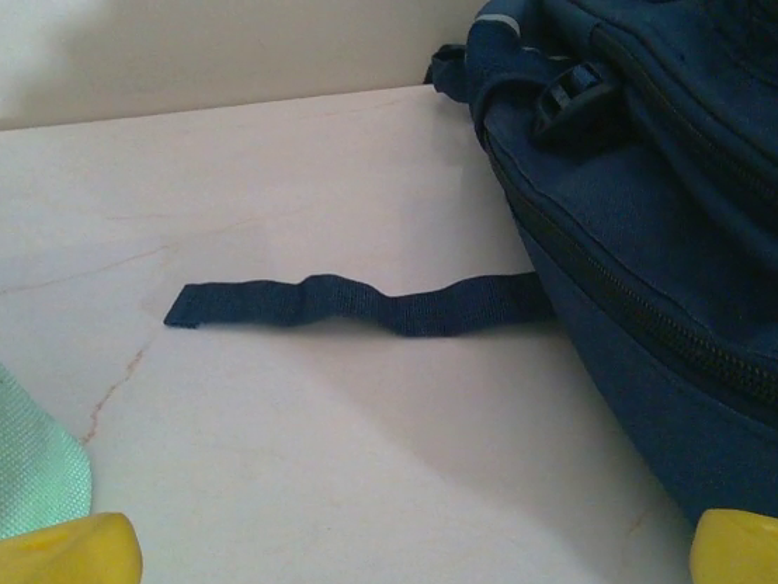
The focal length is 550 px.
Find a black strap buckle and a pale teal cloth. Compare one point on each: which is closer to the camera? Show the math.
Black strap buckle: at (580, 113), depth ≈ 21.1 cm
Pale teal cloth: at (21, 470), depth ≈ 14.4 cm
Comparison: 14.4 < 21.1
Closer to the camera: pale teal cloth
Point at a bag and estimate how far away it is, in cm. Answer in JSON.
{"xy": [667, 139], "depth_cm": 17.1}
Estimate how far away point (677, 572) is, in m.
0.157
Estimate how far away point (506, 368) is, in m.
0.212
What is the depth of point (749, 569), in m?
0.079
